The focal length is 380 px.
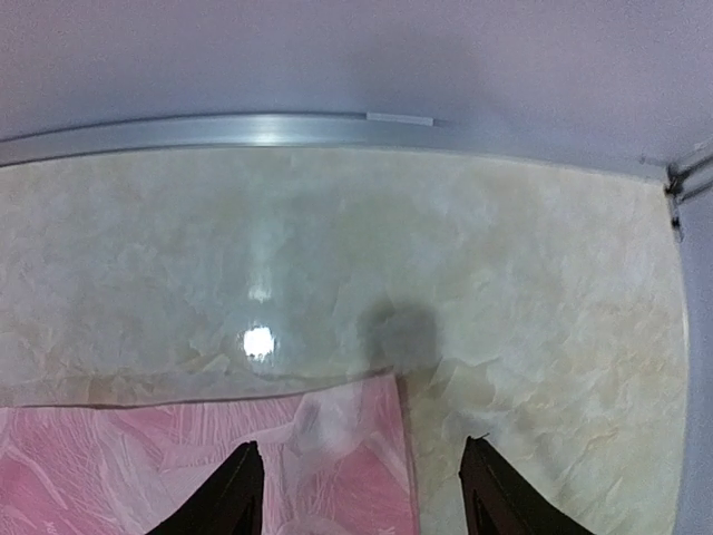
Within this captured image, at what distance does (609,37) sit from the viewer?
135 millimetres

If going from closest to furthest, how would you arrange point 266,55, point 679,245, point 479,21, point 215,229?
point 479,21
point 266,55
point 215,229
point 679,245

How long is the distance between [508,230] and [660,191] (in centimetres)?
15.7

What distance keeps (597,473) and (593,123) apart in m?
0.228

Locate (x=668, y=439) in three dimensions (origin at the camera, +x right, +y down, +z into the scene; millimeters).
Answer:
(222, 124, 189)

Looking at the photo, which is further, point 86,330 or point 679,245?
point 679,245

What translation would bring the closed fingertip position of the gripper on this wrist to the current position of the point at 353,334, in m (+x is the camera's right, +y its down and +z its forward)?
(-0.003, -0.019, 0.092)

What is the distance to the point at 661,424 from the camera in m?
0.190

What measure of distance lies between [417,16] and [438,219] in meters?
0.106

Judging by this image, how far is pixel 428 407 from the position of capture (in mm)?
181

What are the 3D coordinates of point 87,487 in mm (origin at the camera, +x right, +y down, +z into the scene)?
(-153, 125, 152)

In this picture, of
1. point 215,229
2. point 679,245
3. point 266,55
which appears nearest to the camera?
point 266,55

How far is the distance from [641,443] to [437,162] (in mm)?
230

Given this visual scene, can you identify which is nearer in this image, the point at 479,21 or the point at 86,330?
the point at 479,21

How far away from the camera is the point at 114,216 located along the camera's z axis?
7.30 inches

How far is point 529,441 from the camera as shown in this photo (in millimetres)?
181

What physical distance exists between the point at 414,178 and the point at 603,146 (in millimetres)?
155

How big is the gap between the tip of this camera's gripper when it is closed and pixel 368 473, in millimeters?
93

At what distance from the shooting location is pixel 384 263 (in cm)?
19.5

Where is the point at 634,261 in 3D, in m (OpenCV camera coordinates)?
(0.188, -0.003, 0.212)

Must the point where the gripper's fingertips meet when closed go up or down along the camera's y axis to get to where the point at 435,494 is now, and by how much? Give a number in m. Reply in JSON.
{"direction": "down", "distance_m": 0.066}

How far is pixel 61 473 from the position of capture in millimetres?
151

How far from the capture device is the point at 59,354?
0.166m

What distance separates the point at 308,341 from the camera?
0.599 feet

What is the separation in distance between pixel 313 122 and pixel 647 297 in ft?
0.813

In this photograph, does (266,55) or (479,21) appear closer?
(479,21)

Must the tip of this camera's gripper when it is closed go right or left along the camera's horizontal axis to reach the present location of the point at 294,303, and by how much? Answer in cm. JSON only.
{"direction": "left", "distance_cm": 3.3}
